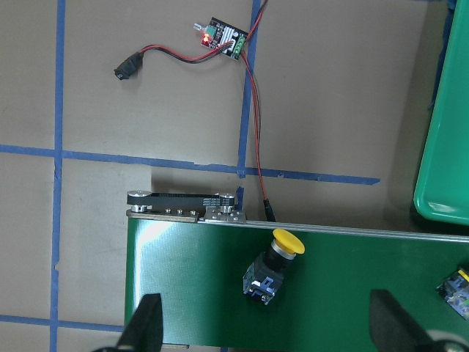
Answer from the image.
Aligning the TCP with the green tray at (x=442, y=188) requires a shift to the right.
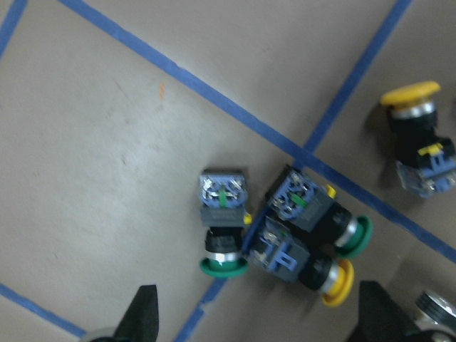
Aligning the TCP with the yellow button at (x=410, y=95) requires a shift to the right.
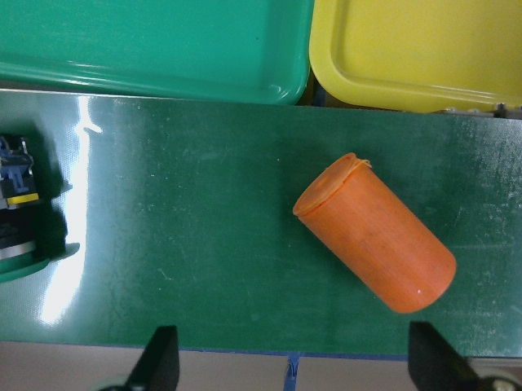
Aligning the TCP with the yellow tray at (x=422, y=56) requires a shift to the right.
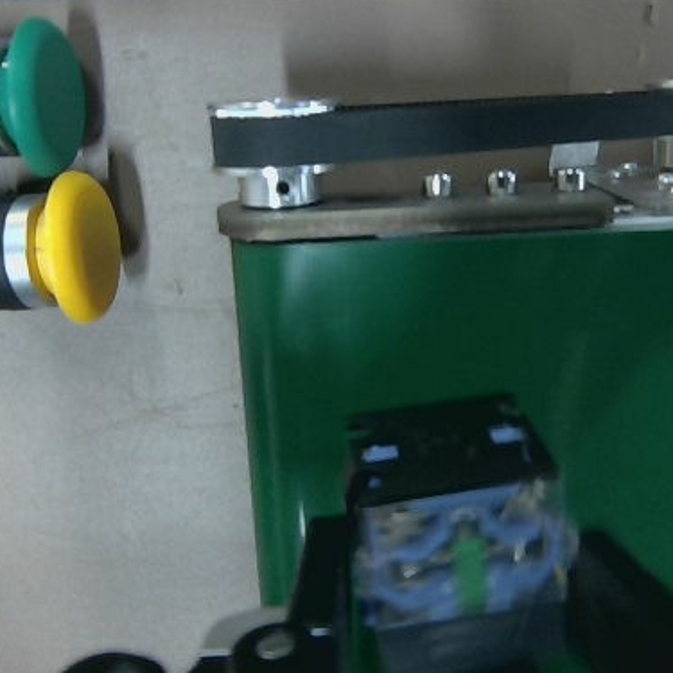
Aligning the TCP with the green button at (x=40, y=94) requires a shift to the left.
